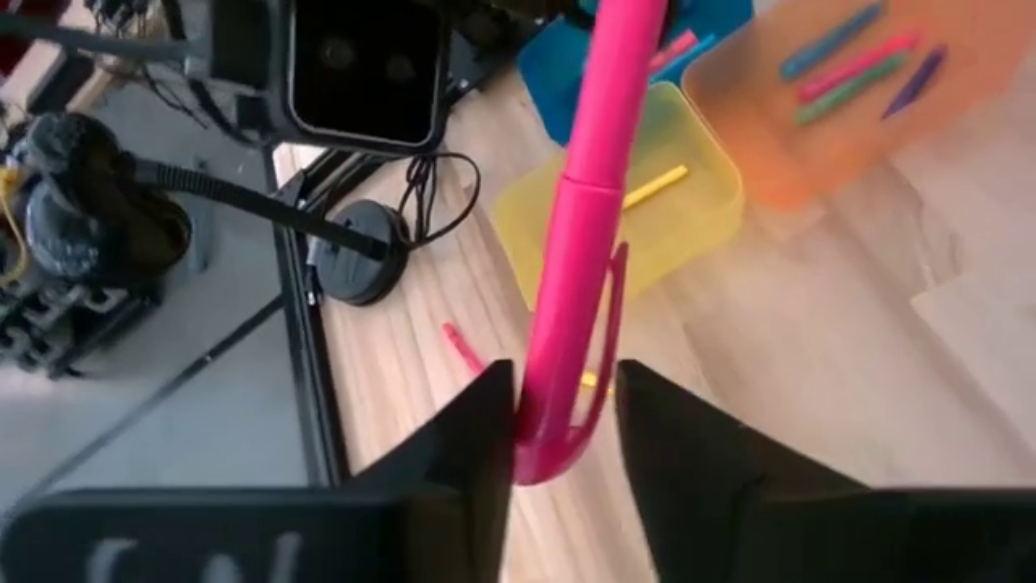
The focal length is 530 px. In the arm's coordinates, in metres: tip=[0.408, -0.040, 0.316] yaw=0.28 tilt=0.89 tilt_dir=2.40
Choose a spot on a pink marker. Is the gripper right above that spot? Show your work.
Pink marker: pixel (826, 81)
Going straight down, the gripper lands at: (570, 387)
Offset right in the image ≈ 0.078 m
Offset up in the image ≈ 0.282 m
Image right, in the arm's axes = (cos(yaw), sin(yaw)) = (cos(0.28), sin(0.28)) = (0.961, 0.276)
Image up, in the arm's axes = (-sin(yaw), cos(yaw)) = (-0.276, 0.961)
Move = offset right × image right + offset up × image up = 0.078 × (0.961, 0.276) + 0.282 × (-0.276, 0.961) = (-0.003, 0.293) m
Goal = tip + move = (0.408, -0.040) + (-0.003, 0.293) = (0.405, 0.253) m
Length of the move = √((-0.003)² + 0.293²) = 0.293 m
Lined up (within 0.02 m)? 0.293 ≥ 0.02, so no
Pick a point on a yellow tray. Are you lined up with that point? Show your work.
Yellow tray: pixel (664, 245)
Going straight down, the gripper lands at: (570, 387)
Offset right in the image ≈ -0.055 m (as if seen from straight overhead; perspective puts the point's pixel right of the landing spot)
Offset up in the image ≈ 0.166 m
Image right, in the arm's axes = (cos(yaw), sin(yaw)) = (cos(0.28), sin(0.28)) = (0.961, 0.276)
Image up, in the arm's axes = (-sin(yaw), cos(yaw)) = (-0.276, 0.961)
Move = offset right × image right + offset up × image up = -0.055 × (0.961, 0.276) + 0.166 × (-0.276, 0.961) = (-0.099, 0.144) m
Goal = tip + move = (0.408, -0.040) + (-0.099, 0.144) = (0.309, 0.104) m
Length of the move = √((-0.099)² + 0.144²) = 0.175 m
Lined up (within 0.02 m)? 0.175 ≥ 0.02, so no
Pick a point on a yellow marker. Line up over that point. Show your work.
Yellow marker: pixel (677, 172)
Going straight down, the gripper lands at: (570, 387)
Offset right in the image ≈ -0.044 m (as if seen from straight overhead; perspective puts the point's pixel right of the landing spot)
Offset up in the image ≈ 0.244 m
Image right, in the arm's axes = (cos(yaw), sin(yaw)) = (cos(0.28), sin(0.28)) = (0.961, 0.276)
Image up, in the arm's axes = (-sin(yaw), cos(yaw)) = (-0.276, 0.961)
Move = offset right × image right + offset up × image up = -0.044 × (0.961, 0.276) + 0.244 × (-0.276, 0.961) = (-0.110, 0.222) m
Goal = tip + move = (0.408, -0.040) + (-0.110, 0.222) = (0.298, 0.182) m
Length of the move = √((-0.110)² + 0.222²) = 0.248 m
Lined up before moving (within 0.02 m)? 0.248 ≥ 0.02, so no
